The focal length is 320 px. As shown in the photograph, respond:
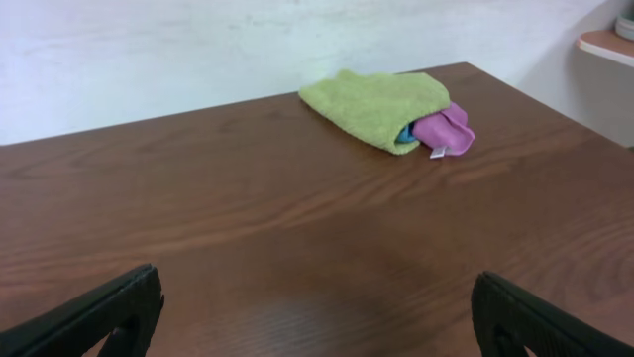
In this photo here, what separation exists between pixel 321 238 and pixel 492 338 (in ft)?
0.941

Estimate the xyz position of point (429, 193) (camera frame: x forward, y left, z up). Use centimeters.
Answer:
(40.9, -14.7, -2.2)

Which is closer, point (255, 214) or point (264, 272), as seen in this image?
point (264, 272)

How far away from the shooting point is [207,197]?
42.9 centimetres

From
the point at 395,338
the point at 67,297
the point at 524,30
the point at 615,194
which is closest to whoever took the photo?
the point at 395,338

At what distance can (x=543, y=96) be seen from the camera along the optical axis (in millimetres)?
886

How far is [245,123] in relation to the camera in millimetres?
573

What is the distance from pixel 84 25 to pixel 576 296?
760mm

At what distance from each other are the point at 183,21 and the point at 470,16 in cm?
58.9

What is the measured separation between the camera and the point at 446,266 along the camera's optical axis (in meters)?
0.328

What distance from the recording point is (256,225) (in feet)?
1.266

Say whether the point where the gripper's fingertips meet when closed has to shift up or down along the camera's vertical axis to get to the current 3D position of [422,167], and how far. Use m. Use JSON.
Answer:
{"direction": "up", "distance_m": 0.048}

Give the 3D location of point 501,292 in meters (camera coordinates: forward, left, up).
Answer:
(0.079, -0.047, -0.029)

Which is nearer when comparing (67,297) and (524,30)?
(67,297)

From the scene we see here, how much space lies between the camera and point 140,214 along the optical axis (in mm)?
412

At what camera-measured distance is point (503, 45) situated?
75.8 cm

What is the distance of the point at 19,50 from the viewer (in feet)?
1.733

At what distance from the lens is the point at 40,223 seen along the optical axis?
1.348 feet

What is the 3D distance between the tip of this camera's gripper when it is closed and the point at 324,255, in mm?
257

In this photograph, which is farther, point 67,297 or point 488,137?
point 488,137

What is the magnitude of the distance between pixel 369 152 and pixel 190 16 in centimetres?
39.7

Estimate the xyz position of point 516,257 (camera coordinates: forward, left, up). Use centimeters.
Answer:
(33.0, -21.0, -8.3)

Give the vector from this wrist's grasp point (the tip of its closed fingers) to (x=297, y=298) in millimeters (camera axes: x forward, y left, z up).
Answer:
(216, 15, -83)

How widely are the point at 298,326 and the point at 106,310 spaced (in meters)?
0.244

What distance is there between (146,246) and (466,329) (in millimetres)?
345

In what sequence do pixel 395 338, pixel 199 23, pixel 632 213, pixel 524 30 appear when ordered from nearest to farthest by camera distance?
pixel 395 338 → pixel 632 213 → pixel 199 23 → pixel 524 30

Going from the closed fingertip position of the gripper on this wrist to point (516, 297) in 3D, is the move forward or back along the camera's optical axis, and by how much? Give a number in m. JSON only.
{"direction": "back", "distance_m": 0.019}
